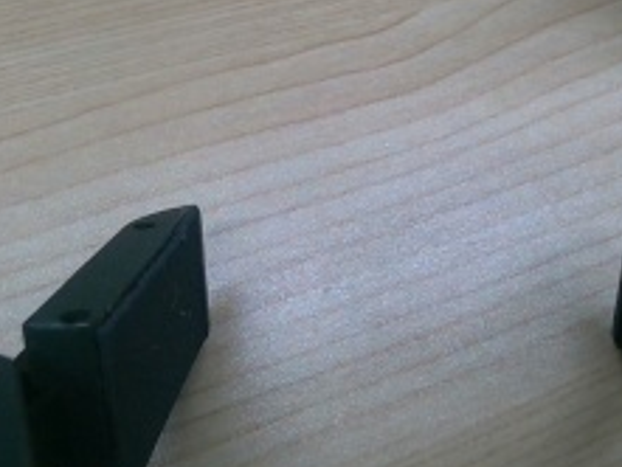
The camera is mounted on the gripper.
(1) How much distance lies between pixel x=66, y=125 and pixel x=592, y=254, point to point, in millimeters? Leave out the unit.
Solution: 111
(2) From the camera's point of view, which is nearer: pixel x=198, y=105 or pixel x=595, y=409?
Solution: pixel x=595, y=409
(3) In terms of distance to the camera, which is greater: pixel x=66, y=125 or pixel x=598, y=417?
Solution: pixel x=66, y=125
(4) Depth to pixel x=156, y=150, please. Give it in millimeters. Leave out the unit.
Solution: 129
(5) Please verify whether the lens is less than 200 millimetres from pixel x=592, y=254. (Y/N)
Solution: Y
(6) distance camera pixel x=302, y=234
Give it in millimeters. Leave out the unit.
Solution: 119
(7) Give me the direct distance from pixel x=595, y=409 to pixel x=156, y=150. Give it in millimeters. Leave out the unit.
Solution: 97
